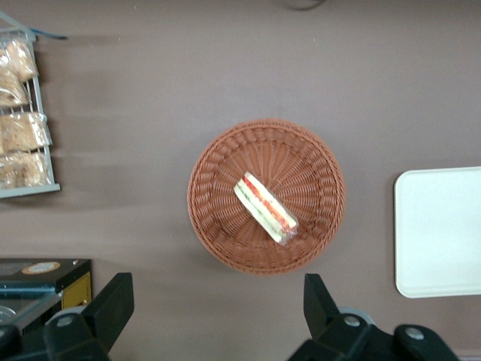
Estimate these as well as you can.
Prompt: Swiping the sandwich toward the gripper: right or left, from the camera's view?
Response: Left.

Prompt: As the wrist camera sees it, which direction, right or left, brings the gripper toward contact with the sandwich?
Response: Right.

